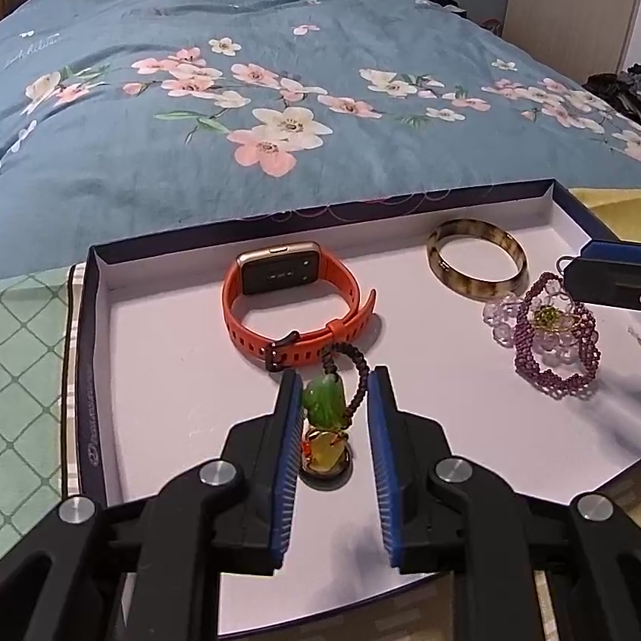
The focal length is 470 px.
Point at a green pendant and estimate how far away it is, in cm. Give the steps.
Location: (325, 403)
Edge pixels: (321, 376), (327, 430)
Apparent span = √((327 - 321)² + (430 - 376)²) = 54 px
Physical span ≈ 1.5 cm
Depth = focal length · physical span / apparent span = 470 · 1.5 / 54 = 13.1 cm
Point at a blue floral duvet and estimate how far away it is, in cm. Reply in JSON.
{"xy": [388, 78], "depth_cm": 79.8}
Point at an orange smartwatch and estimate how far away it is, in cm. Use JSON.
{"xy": [270, 270], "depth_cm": 23.1}
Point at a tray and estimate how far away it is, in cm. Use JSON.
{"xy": [165, 383], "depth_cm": 19.5}
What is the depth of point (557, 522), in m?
0.065
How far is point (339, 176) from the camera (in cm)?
46.4
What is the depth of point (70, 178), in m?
0.399
